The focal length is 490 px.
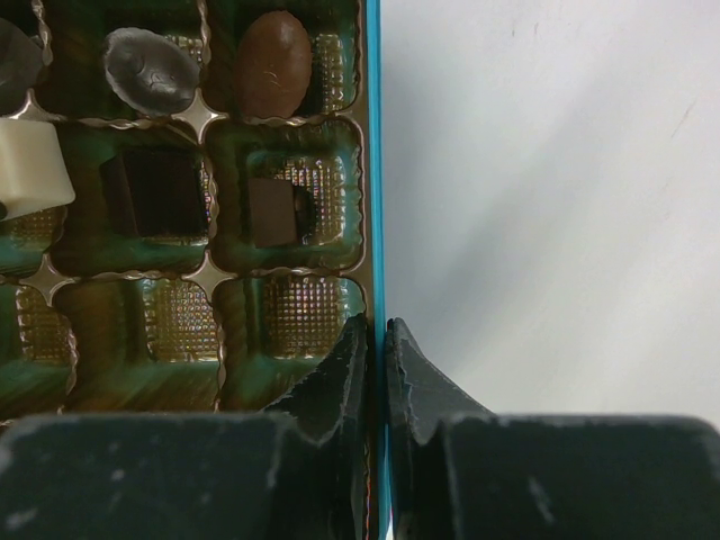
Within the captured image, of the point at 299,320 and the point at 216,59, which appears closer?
the point at 216,59

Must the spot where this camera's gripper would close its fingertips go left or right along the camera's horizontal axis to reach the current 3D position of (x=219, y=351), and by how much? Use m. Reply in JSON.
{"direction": "left", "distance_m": 0.056}

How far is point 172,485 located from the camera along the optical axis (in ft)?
0.105

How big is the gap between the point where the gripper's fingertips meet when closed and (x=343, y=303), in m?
0.035

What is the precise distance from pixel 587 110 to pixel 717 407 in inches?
6.80

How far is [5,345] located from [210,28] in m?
0.124

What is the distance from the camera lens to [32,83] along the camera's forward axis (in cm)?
15.3

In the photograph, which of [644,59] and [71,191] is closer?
[71,191]

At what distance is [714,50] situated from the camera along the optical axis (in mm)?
228

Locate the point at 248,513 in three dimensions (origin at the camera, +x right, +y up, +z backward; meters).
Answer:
(-0.007, -0.015, -0.031)

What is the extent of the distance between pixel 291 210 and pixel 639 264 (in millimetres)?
173

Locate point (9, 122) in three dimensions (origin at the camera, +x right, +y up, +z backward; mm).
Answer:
(-99, 42, -141)

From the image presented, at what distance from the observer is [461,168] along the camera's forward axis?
0.213 metres

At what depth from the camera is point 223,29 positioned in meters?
0.163

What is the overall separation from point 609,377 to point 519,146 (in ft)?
0.402

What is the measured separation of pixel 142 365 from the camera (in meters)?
0.181

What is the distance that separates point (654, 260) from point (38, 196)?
0.256m

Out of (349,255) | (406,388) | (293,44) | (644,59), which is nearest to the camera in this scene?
(406,388)

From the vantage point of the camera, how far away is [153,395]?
173 millimetres

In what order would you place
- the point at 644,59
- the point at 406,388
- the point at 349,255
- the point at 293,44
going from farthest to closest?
1. the point at 644,59
2. the point at 349,255
3. the point at 293,44
4. the point at 406,388

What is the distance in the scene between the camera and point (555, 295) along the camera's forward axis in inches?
8.92

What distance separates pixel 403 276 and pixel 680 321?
14.9 cm

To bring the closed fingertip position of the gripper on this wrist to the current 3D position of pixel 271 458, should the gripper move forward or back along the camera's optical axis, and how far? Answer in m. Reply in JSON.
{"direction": "back", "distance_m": 0.117}

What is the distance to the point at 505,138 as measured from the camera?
0.215m

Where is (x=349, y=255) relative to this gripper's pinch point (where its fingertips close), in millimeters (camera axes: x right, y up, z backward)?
(-9, 22, -32)

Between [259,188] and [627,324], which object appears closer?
[259,188]

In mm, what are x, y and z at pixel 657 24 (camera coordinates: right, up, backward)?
(141, 116, -222)
